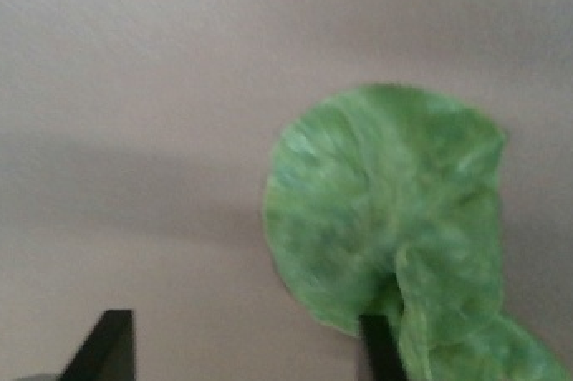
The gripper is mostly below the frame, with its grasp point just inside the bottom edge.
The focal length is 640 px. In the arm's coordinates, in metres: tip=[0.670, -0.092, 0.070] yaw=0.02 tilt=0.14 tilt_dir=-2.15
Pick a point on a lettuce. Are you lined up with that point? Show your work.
Lettuce: pixel (381, 212)
Where the gripper would land: (272, 249)
Error right in the picture ≈ 0.038 m
Error up in the picture ≈ 0.020 m
Picture right, in the arm's axes = (cos(yaw), sin(yaw)) = (cos(0.02), sin(0.02)) = (1.000, 0.020)
Picture up, in the arm's axes = (-sin(yaw), cos(yaw)) = (-0.020, 1.000)
Move = error right · picture right + error up · picture up = 0.038 · (1.000, 0.020) + 0.020 · (-0.020, 1.000) = (0.038, 0.021) m
Goal = tip + move = (0.670, -0.092) + (0.038, 0.021) = (0.708, -0.071) m
Distance to move = √(0.038² + 0.021²) = 0.043 m
Lined up (within 0.02 m)? 0.043 ≥ 0.02, so no
